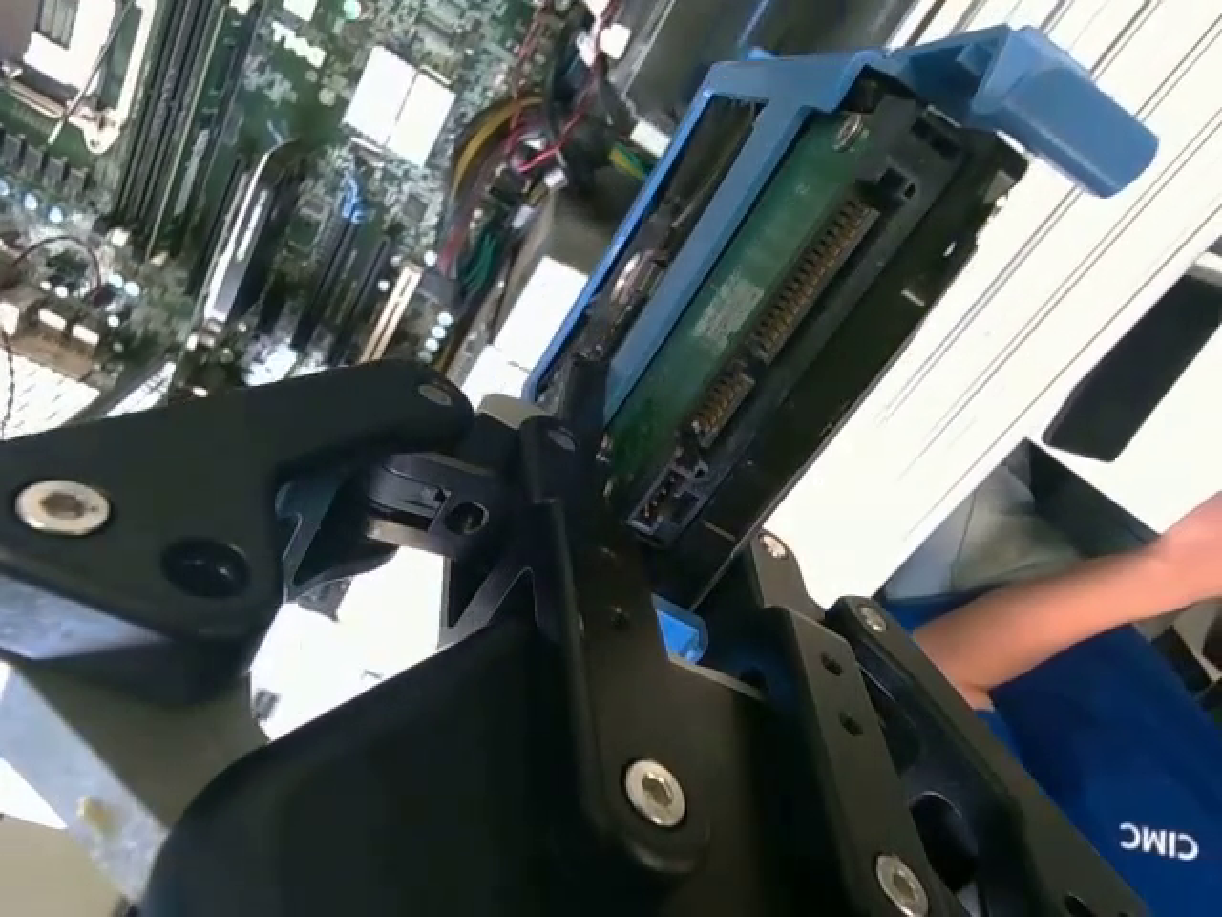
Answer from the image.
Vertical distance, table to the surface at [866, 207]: 33.0 cm
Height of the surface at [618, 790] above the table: 38.8 cm
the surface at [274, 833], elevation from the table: 39.1 cm
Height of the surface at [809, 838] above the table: 38.6 cm
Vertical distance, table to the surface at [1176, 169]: 0.0 cm
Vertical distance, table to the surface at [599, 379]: 30.1 cm
